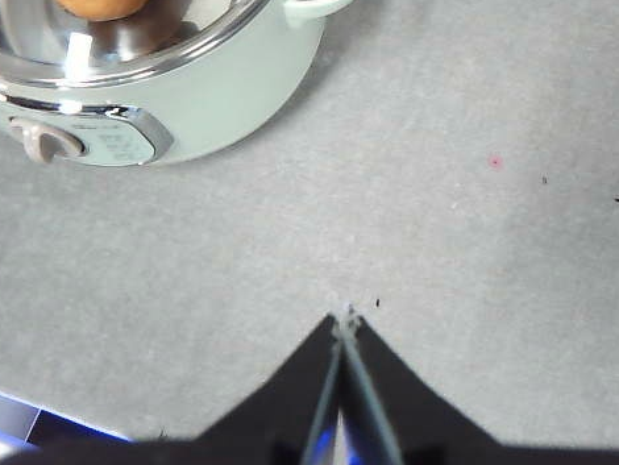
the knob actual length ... 4.3 centimetres.
